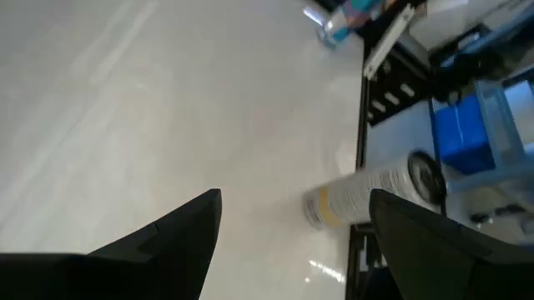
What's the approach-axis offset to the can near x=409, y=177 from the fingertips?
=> 12.0 cm from the fingertips.
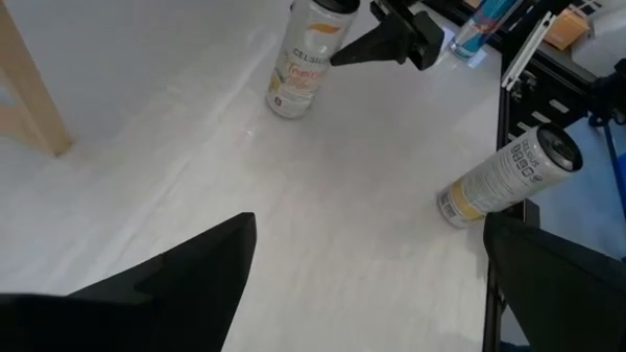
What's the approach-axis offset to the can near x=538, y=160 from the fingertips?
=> 19.9 cm from the fingertips.
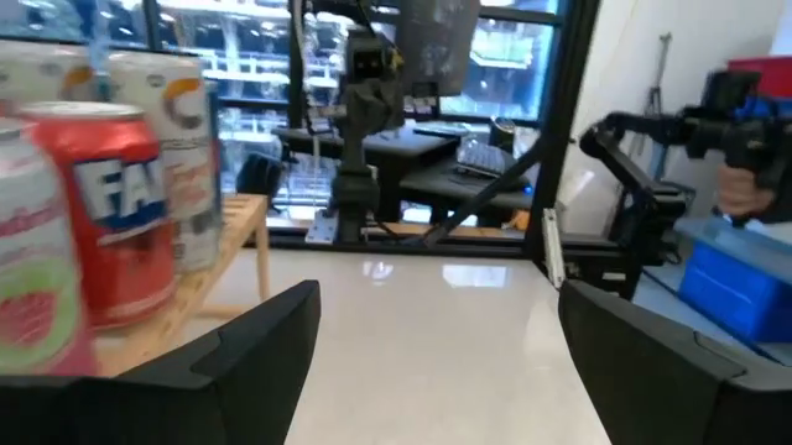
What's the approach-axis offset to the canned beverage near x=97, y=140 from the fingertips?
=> 10.1 cm from the fingertips.
